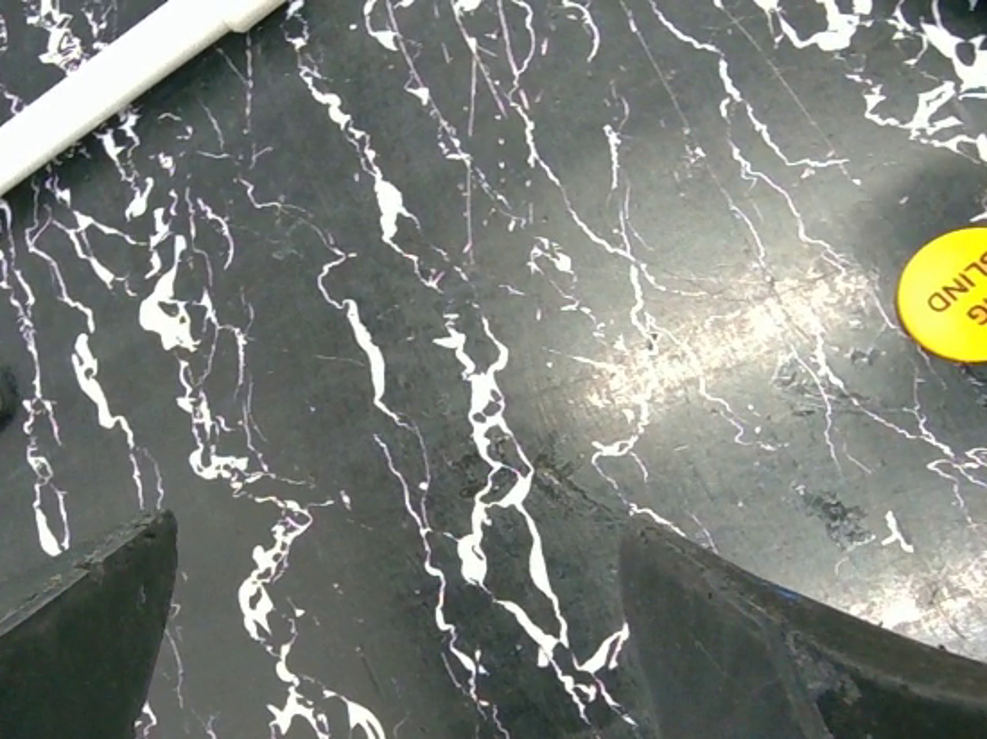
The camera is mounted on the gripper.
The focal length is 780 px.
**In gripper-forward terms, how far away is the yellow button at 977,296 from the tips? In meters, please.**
0.134

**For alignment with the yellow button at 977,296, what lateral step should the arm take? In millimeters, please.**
right: 208

